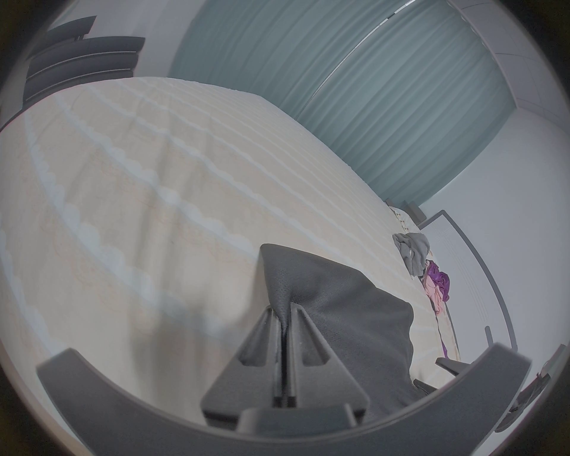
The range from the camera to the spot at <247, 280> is 126 mm.
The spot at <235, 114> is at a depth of 354 mm.
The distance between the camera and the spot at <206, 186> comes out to 157 mm.
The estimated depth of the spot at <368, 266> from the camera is 280 mm.
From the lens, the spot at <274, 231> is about 182 mm away.
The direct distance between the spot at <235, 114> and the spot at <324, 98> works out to 1210 mm.
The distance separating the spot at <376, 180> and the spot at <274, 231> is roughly 1691 mm.
